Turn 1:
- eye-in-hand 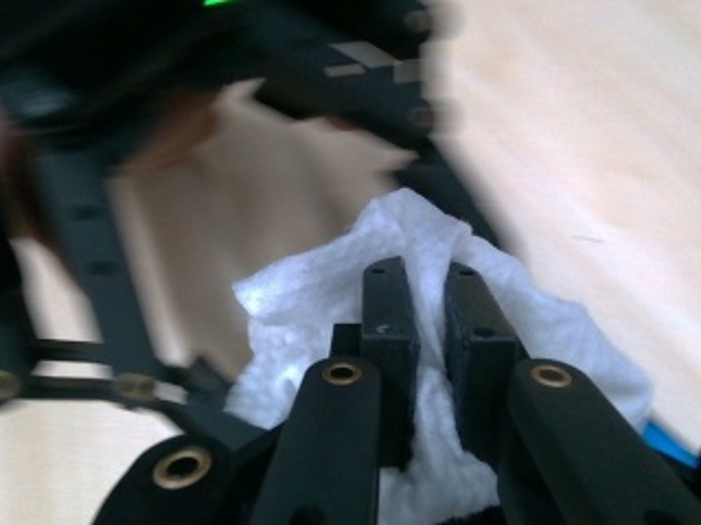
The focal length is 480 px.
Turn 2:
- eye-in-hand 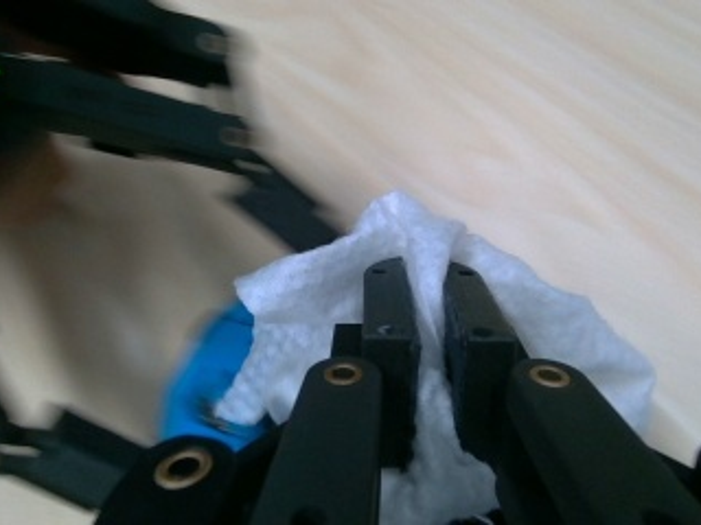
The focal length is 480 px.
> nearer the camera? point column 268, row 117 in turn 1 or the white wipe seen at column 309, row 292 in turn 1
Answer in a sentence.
In the comparison between point column 268, row 117 in turn 1 and the white wipe seen at column 309, row 292 in turn 1, the closer to the camera is the white wipe seen at column 309, row 292 in turn 1.
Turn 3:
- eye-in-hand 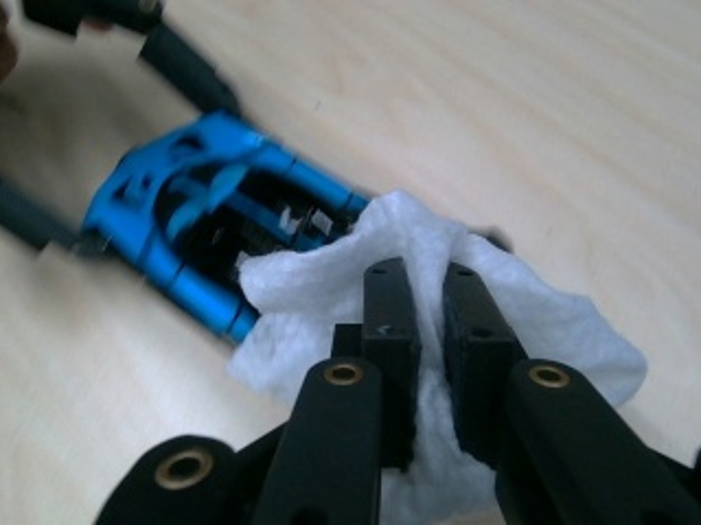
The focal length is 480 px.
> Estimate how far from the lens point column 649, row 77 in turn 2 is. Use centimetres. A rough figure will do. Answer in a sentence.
Along the camera's viewing axis, point column 649, row 77 in turn 2 is 17 cm out.
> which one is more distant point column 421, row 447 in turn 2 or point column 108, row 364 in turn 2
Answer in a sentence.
From the camera's viewpoint, the farther of point column 421, row 447 in turn 2 and point column 108, row 364 in turn 2 is point column 108, row 364 in turn 2.
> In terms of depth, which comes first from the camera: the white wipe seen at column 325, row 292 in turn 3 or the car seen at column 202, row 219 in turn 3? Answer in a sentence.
In the comparison between the white wipe seen at column 325, row 292 in turn 3 and the car seen at column 202, row 219 in turn 3, the closer to the camera is the white wipe.
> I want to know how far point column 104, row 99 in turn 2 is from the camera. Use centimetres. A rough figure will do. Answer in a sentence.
The range from the camera to point column 104, row 99 in turn 2 is 10 cm.
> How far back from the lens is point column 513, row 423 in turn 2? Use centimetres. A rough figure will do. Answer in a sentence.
The estimated depth of point column 513, row 423 in turn 2 from the camera is 7 cm.
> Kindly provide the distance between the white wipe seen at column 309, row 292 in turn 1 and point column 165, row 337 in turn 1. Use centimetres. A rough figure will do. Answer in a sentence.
The segment joining the white wipe seen at column 309, row 292 in turn 1 and point column 165, row 337 in turn 1 has a length of 8 cm.
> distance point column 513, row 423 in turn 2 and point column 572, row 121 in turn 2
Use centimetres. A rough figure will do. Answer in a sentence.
The distance of point column 513, row 423 in turn 2 from point column 572, row 121 in turn 2 is about 14 cm.
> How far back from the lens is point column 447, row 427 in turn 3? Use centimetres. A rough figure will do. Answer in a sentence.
Point column 447, row 427 in turn 3 is at a depth of 8 cm.
